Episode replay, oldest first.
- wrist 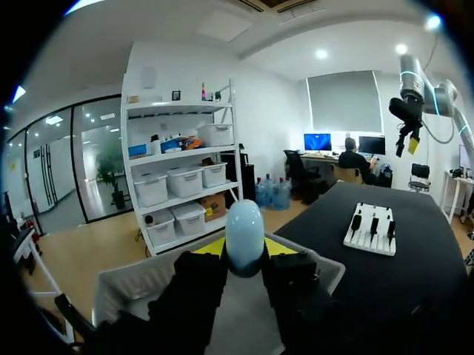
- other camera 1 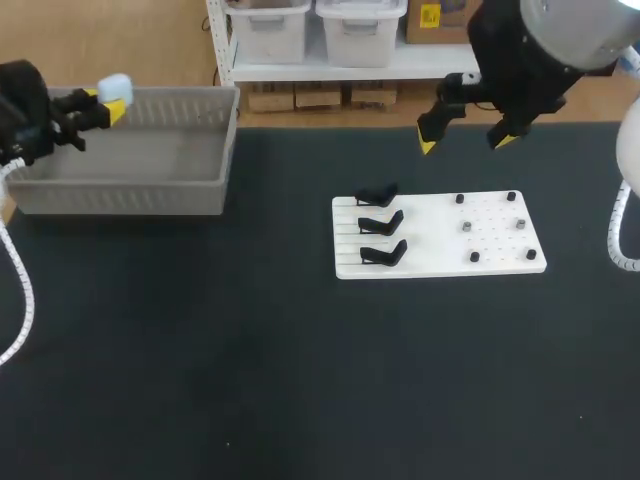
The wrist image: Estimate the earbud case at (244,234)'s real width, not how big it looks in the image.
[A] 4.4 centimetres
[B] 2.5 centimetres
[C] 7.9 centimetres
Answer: [B] 2.5 centimetres
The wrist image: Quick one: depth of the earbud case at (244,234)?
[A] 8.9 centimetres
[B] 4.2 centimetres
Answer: [A] 8.9 centimetres
